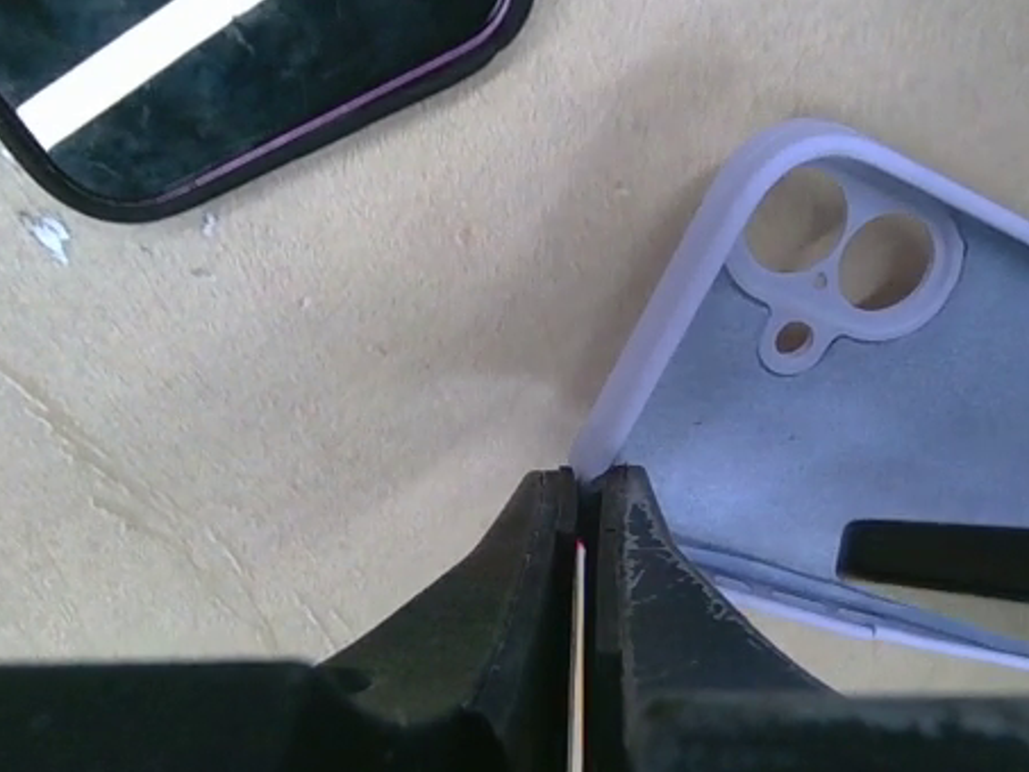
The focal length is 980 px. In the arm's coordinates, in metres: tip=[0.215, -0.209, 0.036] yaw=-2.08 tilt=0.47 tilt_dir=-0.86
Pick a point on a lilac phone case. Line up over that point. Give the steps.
Lilac phone case: pixel (1007, 428)
Where the gripper would land: (572, 404)
Error right in the picture ≈ 0.080 m
Error up in the picture ≈ -0.007 m
Picture right, in the arm's axes = (cos(yaw), sin(yaw)) = (cos(-2.08), sin(-2.08)) = (-0.487, -0.873)
Picture up, in the arm's axes = (-sin(yaw), cos(yaw)) = (0.873, -0.487)
Move = error right × picture right + error up × picture up = 0.080 × (-0.487, -0.873) + (-0.007) × (0.873, -0.487) = (-0.045, -0.066) m
Goal = tip + move = (0.215, -0.209) + (-0.045, -0.066) = (0.170, -0.275) m
Distance to move = √((-0.045)² + (-0.066)²) = 0.080 m
Lined up before the move (within 0.02 m)? 0.080 ≥ 0.02, so no
